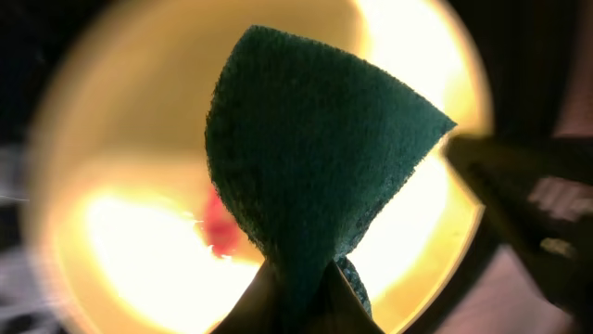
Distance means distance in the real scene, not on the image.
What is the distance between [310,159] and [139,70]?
6.3 cm

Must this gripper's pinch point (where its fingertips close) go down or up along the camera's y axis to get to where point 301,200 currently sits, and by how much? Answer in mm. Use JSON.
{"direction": "up", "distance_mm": 26}

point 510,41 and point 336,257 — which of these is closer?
point 336,257

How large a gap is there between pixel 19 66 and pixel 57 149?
0.99 inches

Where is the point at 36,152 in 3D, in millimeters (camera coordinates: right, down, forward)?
(-79, -5, 90)

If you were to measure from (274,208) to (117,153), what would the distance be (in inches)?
2.44

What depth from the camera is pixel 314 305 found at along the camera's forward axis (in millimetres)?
74

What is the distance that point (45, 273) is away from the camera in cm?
10.1

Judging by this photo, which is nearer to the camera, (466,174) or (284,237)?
(284,237)

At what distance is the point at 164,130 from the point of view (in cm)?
10.1

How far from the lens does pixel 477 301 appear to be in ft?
0.707

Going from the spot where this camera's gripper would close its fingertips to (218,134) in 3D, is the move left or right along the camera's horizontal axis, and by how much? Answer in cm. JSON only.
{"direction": "left", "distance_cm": 1.9}

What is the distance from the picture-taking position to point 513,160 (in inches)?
4.90

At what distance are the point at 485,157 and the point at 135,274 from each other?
153 mm

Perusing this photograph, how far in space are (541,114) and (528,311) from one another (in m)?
0.174

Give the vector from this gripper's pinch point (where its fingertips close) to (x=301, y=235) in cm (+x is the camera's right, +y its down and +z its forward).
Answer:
(0.2, -1.8, -2.3)

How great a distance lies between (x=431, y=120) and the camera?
7.9cm

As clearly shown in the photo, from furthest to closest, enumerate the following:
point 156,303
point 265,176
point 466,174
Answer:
point 466,174 > point 156,303 > point 265,176

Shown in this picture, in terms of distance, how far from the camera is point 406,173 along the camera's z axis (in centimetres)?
7.9

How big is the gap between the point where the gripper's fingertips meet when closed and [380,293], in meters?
0.098

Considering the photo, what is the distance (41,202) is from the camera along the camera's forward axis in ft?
0.311

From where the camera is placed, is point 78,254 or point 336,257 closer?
point 336,257

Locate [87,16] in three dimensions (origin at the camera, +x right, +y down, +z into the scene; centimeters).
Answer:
(-6.3, -4.5, 8.8)

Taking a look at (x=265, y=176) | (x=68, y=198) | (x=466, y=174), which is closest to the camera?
(x=265, y=176)

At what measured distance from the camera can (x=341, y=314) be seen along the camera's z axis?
0.060m

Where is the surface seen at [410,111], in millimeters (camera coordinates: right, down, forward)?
(28, -14, 76)

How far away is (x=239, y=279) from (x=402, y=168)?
0.278ft
